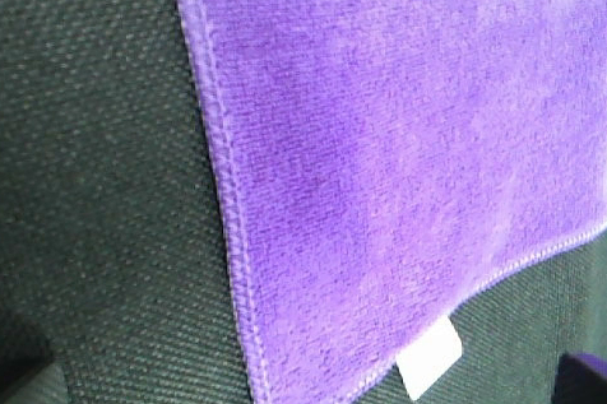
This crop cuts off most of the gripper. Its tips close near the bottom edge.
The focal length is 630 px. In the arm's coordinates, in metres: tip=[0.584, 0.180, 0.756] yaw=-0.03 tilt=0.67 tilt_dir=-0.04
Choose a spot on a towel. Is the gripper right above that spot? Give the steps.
Towel: pixel (427, 124)
Going straight down, the gripper lands at: (224, 338)
Error right in the picture ≈ 0.066 m
Error up in the picture ≈ 0.041 m
Picture right, in the arm's axes = (cos(yaw), sin(yaw)) = (cos(-0.03), sin(-0.03)) = (1.000, -0.030)
Picture up, in the arm's axes = (-sin(yaw), cos(yaw)) = (0.030, 1.000)
Move = error right × picture right + error up × picture up = 0.066 × (1.000, -0.030) + 0.041 × (0.030, 1.000) = (0.067, 0.039) m
Target = tip + move = (0.584, 0.180) + (0.067, 0.039) = (0.651, 0.219) m
Distance to move = √(0.067² + 0.039²) = 0.078 m
Lined up (within 0.02 m)? 0.078 ≥ 0.02, so no
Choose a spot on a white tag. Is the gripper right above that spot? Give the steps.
White tag: pixel (430, 356)
Going straight down, the gripper lands at: (224, 338)
Error right in the picture ≈ 0.077 m
Error up in the picture ≈ -0.035 m
Picture right, in the arm's axes = (cos(yaw), sin(yaw)) = (cos(-0.03), sin(-0.03)) = (1.000, -0.030)
Picture up, in the arm's axes = (-sin(yaw), cos(yaw)) = (0.030, 1.000)
Move = error right × picture right + error up × picture up = 0.077 × (1.000, -0.030) + (-0.035) × (0.030, 1.000) = (0.076, -0.037) m
Target = tip + move = (0.584, 0.180) + (0.076, -0.037) = (0.660, 0.143) m
Distance to move = √(0.076² + (-0.037)²) = 0.085 m
Lined up (within 0.02 m)? 0.085 ≥ 0.02, so no
